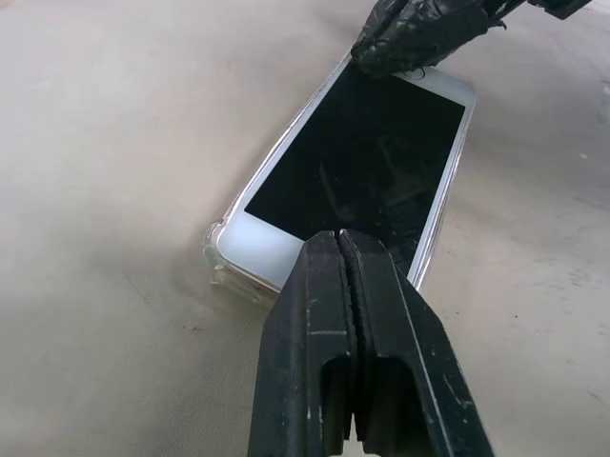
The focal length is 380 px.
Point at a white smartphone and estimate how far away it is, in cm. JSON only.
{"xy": [344, 185], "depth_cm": 12.2}
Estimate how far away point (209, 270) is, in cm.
10.4
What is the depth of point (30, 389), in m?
0.082
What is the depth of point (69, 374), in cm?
8.5
